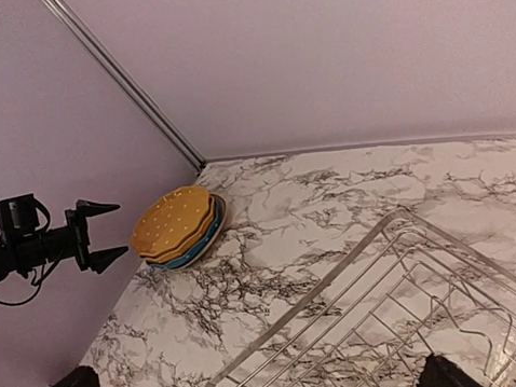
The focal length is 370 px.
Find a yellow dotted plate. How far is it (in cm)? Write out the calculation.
Location: (174, 218)
Endpoints: (136, 249), (206, 191)
Apparent span = √((206 - 136)² + (249 - 191)²) = 91 px
True span ≈ 18.8 cm
Distance = focal length · true span / apparent span = 370 · 18.8 / 91 = 76.4 cm
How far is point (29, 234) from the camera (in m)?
0.548
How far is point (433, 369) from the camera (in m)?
0.086
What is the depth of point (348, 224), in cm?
56.9
